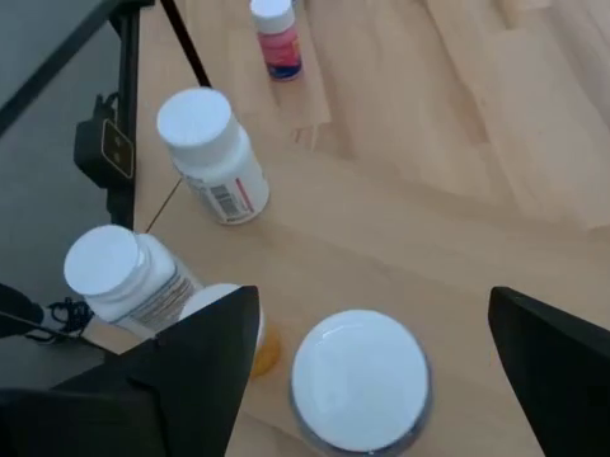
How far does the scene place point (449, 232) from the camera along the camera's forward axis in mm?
288

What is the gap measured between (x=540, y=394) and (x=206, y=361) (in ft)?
0.220

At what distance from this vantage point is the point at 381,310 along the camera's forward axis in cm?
27.0

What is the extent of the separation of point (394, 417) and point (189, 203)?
0.251 m

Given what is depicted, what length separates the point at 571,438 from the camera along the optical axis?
0.234 feet

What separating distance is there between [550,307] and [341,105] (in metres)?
0.355

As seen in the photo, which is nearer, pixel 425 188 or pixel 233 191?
pixel 233 191

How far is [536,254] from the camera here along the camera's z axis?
272mm

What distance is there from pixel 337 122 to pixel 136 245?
246 millimetres

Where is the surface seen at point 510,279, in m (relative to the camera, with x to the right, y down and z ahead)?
(0.139, 0.035, 0.267)

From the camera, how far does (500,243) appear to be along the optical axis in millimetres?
280

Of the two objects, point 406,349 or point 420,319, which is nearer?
point 406,349

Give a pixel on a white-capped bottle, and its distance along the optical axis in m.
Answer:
(359,378), 0.124 m

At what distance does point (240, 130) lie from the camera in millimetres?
266

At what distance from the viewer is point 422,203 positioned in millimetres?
301

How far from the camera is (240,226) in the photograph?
1.028 ft

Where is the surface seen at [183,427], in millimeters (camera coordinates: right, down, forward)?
(-19, 32, 67)

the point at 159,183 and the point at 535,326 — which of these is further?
the point at 159,183
